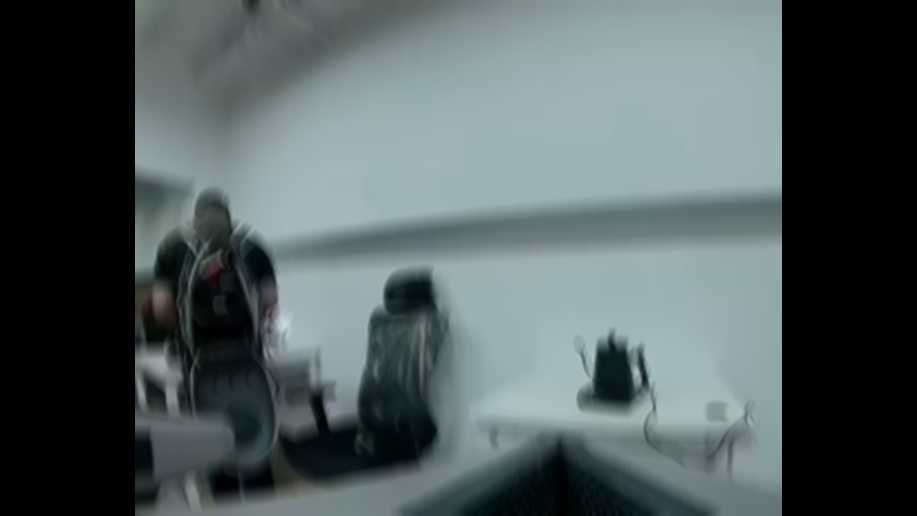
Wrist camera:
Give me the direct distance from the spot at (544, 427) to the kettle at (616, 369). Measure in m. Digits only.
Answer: 0.30
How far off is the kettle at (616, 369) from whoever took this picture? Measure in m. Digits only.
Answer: 0.96
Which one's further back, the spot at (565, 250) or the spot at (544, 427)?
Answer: spot at (565, 250)
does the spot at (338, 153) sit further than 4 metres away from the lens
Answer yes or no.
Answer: no
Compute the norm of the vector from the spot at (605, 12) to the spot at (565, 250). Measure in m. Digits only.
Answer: 1.20
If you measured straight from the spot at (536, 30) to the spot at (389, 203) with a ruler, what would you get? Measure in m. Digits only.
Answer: 1.17
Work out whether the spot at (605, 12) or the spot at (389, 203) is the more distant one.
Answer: spot at (389, 203)
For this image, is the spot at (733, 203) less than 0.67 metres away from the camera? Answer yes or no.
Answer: no
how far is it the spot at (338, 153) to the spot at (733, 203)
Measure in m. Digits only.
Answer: 2.22
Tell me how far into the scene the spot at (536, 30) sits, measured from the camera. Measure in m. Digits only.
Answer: 1.54
